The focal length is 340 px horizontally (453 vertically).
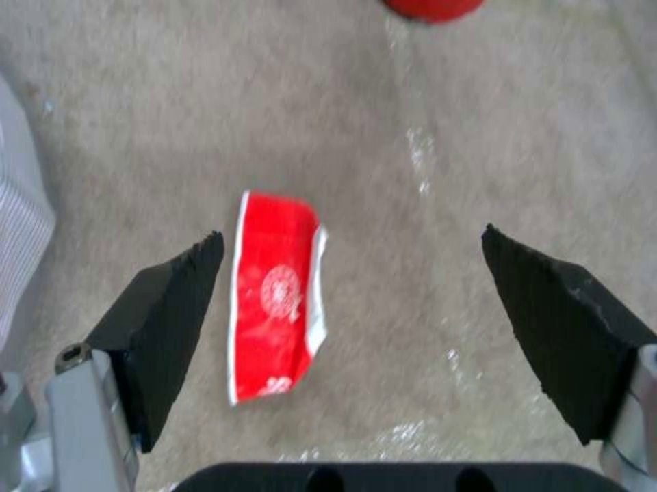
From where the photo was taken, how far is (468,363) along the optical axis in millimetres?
403

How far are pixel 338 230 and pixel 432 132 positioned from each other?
0.657ft

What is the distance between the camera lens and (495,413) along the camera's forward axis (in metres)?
0.40

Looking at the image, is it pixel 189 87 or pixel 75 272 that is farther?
pixel 189 87

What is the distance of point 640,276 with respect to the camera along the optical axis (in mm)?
532

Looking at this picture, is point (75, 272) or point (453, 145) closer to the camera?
point (75, 272)

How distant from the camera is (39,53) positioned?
35.2 cm

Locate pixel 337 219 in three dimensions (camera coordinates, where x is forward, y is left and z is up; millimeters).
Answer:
(402, -9, 24)

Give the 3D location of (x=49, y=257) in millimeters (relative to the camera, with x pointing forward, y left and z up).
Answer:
(304, 258, -8)

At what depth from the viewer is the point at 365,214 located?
416 millimetres

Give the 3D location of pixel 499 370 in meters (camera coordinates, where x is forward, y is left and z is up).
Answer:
(0.413, -0.211, -0.117)

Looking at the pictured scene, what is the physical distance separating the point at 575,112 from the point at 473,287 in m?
0.37

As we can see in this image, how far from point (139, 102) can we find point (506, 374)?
19.66 inches

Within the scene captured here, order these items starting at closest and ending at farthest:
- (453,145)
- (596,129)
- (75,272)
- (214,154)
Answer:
(75,272)
(214,154)
(453,145)
(596,129)

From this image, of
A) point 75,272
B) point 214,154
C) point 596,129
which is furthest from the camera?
point 596,129

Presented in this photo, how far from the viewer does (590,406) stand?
8.0 centimetres

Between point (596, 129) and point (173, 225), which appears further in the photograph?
point (596, 129)

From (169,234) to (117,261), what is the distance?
0.165 feet

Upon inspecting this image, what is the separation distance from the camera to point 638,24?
2.430 ft

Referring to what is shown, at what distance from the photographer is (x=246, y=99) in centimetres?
41.0

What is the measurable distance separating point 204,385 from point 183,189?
0.16 metres

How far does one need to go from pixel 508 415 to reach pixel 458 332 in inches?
3.71

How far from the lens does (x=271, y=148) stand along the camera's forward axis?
403 millimetres
